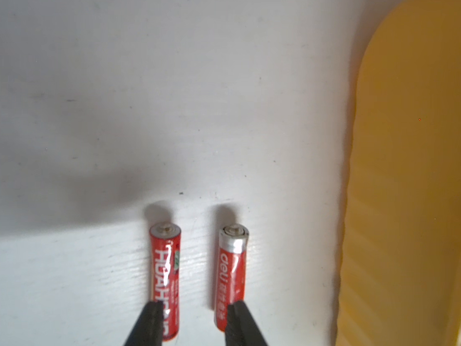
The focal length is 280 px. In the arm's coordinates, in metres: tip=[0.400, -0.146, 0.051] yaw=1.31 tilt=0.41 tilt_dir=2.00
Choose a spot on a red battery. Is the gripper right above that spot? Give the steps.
Red battery: at (166, 234)
Spot straight below the gripper: (180, 271)
Gap right in the picture ≈ -0.005 m
Gap up in the picture ≈ 0.016 m
Picture right, in the arm's axes = (cos(yaw), sin(yaw)) = (cos(1.31), sin(1.31)) = (0.258, 0.966)
Picture up, in the arm's axes = (-sin(yaw), cos(yaw)) = (-0.966, 0.258)
Move = gap right * picture right + gap up * picture up = -0.005 * (0.258, 0.966) + 0.016 * (-0.966, 0.258) = (-0.017, -0.001) m
Goal = tip + move = (0.400, -0.146) + (-0.017, -0.001) = (0.383, -0.147) m
Length of the move = sqrt((-0.017)^2 + (-0.001)^2) = 0.017 m
Lined up (within 0.02 m)? 0.017 < 0.02, so yes
